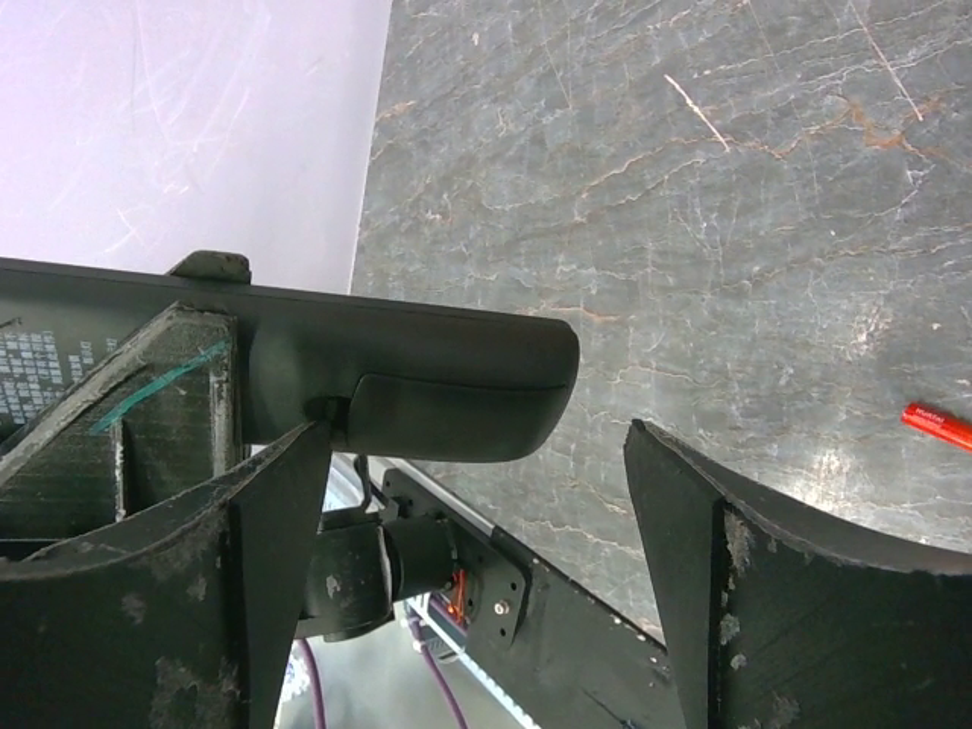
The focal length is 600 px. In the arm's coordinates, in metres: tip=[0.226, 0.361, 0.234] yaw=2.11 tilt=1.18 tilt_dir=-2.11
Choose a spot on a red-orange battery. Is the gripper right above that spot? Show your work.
Red-orange battery: at (930, 421)
Going straight down, the gripper lands at: (522, 435)
Gap right in the picture ≈ 0.051 m
Gap up in the picture ≈ -0.001 m
Picture right, in the arm's axes = (cos(yaw), sin(yaw)) = (cos(2.11), sin(2.11)) = (-0.513, 0.858)
Picture up, in the arm's axes = (-sin(yaw), cos(yaw)) = (-0.858, -0.513)
Move = gap right × picture right + gap up × picture up = 0.051 × (-0.513, 0.858) + (-0.001) × (-0.858, -0.513) = (-0.025, 0.044) m
Goal = tip + move = (0.226, 0.361) + (-0.025, 0.044) = (0.201, 0.405) m
Distance to move = √((-0.025)² + 0.044²) = 0.051 m
Lined up (within 0.02 m)? 0.051 ≥ 0.02, so no
